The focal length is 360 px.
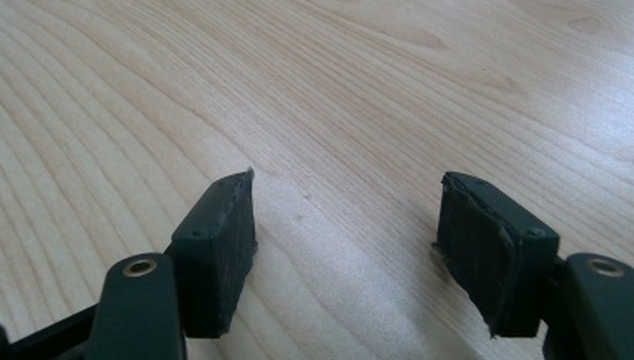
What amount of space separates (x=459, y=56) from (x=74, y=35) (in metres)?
0.170

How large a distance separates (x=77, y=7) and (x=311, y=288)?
0.174 m

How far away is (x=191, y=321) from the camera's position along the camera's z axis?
0.217 feet

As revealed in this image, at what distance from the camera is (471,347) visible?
0.093 meters

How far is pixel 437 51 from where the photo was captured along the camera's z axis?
0.151 meters

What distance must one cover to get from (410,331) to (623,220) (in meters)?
0.078

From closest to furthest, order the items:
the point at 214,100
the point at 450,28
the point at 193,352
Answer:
the point at 193,352 → the point at 214,100 → the point at 450,28

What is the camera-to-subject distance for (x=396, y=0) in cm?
17.0

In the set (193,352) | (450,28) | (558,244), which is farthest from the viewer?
(450,28)

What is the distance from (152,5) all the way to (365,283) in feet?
0.528

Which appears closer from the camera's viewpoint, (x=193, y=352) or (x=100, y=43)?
(x=193, y=352)

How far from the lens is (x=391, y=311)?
0.098 metres

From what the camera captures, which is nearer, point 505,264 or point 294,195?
point 505,264

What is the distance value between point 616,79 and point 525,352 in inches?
4.74

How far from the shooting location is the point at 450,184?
3.34 inches

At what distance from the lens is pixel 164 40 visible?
6.15 inches

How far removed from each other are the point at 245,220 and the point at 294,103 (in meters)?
0.066

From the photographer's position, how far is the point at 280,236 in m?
0.109

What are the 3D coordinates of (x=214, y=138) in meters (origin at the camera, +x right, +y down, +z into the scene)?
(-0.037, -0.015, 0.128)

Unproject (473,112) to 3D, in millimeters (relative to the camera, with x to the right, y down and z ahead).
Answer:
(59, -26, 134)

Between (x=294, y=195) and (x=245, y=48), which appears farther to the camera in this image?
(x=245, y=48)

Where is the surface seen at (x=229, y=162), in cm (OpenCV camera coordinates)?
(-3.0, -0.6, 12.3)

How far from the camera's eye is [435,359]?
9.2cm
